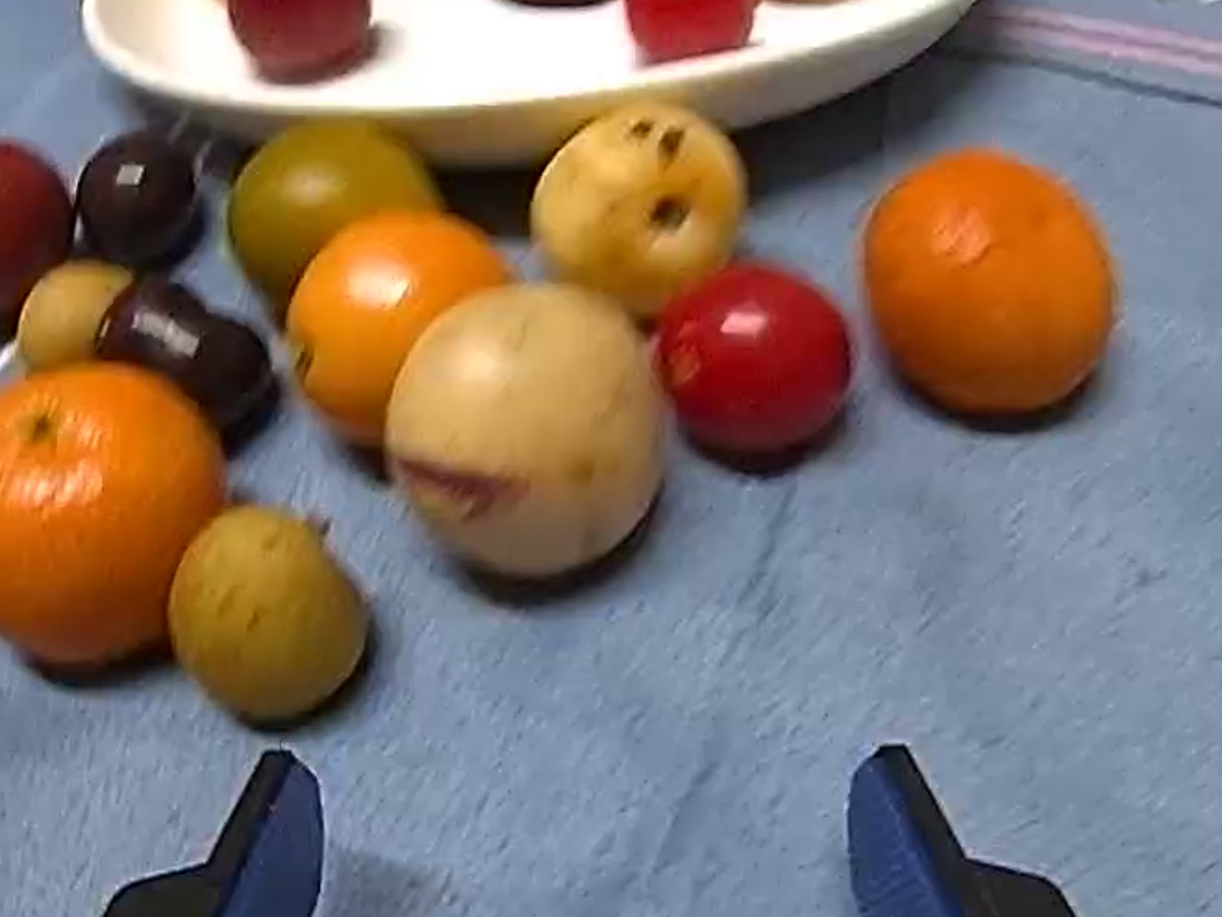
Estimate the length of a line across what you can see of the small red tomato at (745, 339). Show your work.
Physical size ~ 3.0 cm
Endpoints: (713, 274), (800, 448)
Size in pixels = sqrt((800 - 713)**2 + (448 - 274)**2) = 195 px
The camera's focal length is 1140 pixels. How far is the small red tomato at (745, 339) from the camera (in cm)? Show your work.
Depth = focal length * physical size / size in pixels = 1140 * 3.0 / 195 = 17.5 cm
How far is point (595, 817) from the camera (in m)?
0.139
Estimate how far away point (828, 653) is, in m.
0.153
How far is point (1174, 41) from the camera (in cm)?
26.3
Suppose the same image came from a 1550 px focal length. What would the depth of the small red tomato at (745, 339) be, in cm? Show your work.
Depth = focal length * physical size / size in pixels = 1550 * 3.0 / 195 = 23.8 cm
